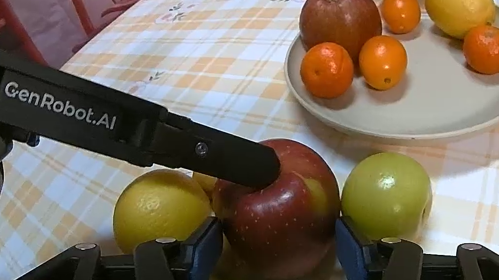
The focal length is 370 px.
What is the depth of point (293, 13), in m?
0.397
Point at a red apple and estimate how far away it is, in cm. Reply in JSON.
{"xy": [340, 18], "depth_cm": 25.8}
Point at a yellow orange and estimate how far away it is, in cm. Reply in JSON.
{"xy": [161, 210], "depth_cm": 18.1}
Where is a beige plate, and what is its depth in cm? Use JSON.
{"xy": [434, 104], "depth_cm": 23.8}
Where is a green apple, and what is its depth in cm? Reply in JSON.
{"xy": [387, 195], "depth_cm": 14.1}
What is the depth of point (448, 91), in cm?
24.2
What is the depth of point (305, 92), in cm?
26.7
